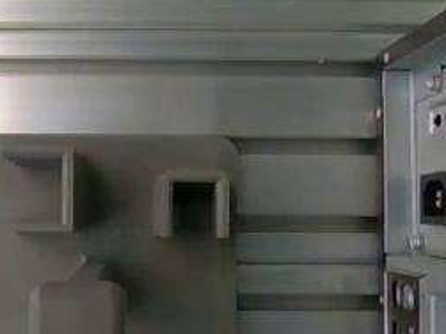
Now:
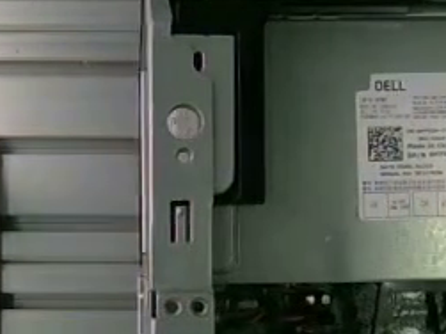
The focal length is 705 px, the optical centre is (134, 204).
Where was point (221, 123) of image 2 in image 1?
out of view
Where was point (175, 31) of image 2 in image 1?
out of view
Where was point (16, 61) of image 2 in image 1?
[251, 60]
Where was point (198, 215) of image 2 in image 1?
out of view
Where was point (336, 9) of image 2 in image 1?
out of view
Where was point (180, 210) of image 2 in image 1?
out of view
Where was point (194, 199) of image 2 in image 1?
out of view
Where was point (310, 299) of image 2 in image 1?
out of view
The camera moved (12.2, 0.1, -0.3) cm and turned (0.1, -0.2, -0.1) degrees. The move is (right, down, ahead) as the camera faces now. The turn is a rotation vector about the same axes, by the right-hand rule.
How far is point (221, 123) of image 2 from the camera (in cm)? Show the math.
In image 1: out of view, so can't triangulate
Estimated depth ≈ 18.9 cm
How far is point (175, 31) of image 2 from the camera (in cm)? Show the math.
In image 1: out of view, so can't triangulate
Estimated depth ≈ 19.0 cm
